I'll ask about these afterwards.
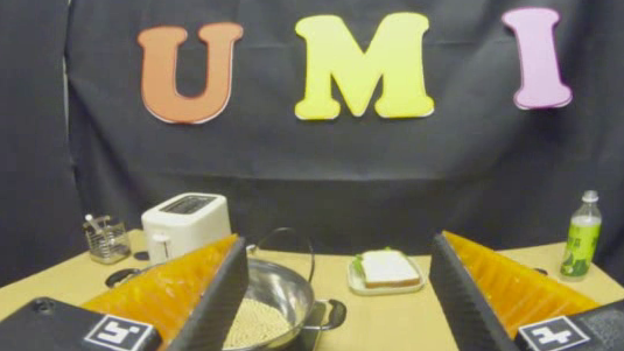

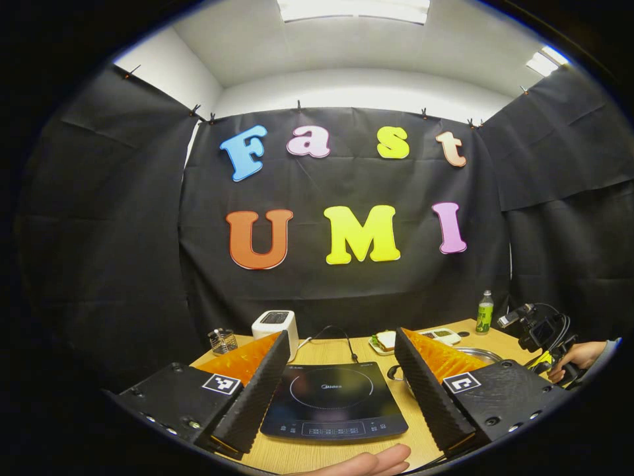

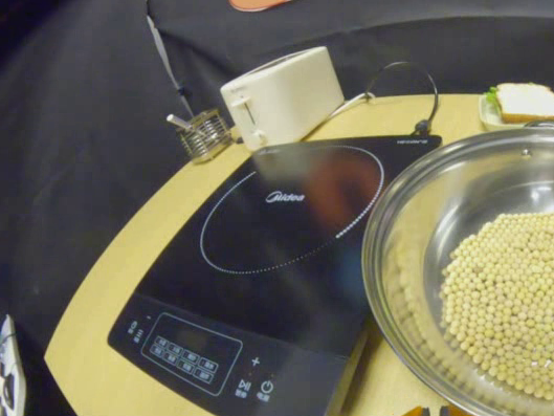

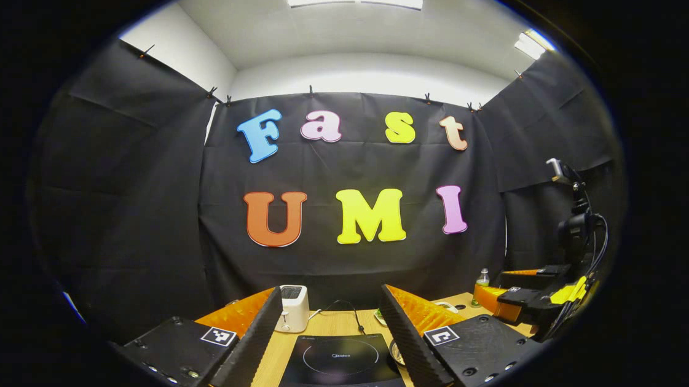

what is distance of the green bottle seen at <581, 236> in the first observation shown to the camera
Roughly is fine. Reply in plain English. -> The green bottle seen at <581, 236> in the first observation shown appears at a camera distance of 0.57 metres.
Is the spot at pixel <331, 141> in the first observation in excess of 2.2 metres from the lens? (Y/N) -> N.
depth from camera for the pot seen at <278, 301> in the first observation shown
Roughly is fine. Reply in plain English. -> The pot seen at <278, 301> in the first observation shown lies at roughly 0.55 metres from the camera.
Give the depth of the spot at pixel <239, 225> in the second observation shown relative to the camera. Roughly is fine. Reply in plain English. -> Measured from the camera, the spot at pixel <239, 225> in the second observation shown is 0.97 metres away.
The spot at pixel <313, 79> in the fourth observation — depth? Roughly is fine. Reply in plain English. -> The estimated depth of the spot at pixel <313, 79> in the fourth observation from the camera is 1.69 metres.
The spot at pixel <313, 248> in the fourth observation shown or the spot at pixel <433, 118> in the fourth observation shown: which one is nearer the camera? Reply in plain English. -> Weighing the spot at pixel <313, 248> in the fourth observation shown against the spot at pixel <433, 118> in the fourth observation shown for camera distance, the nearer is the spot at pixel <313, 248> in the fourth observation shown.
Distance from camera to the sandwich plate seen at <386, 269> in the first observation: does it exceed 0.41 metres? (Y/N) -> Y.
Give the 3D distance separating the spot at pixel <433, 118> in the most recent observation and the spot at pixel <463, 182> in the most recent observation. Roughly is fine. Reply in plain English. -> The distance from the spot at pixel <433, 118> in the most recent observation to the spot at pixel <463, 182> in the most recent observation is 0.50 metres.
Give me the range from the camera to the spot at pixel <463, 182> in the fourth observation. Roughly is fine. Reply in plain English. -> The spot at pixel <463, 182> in the fourth observation sits 1.02 metres from the camera.
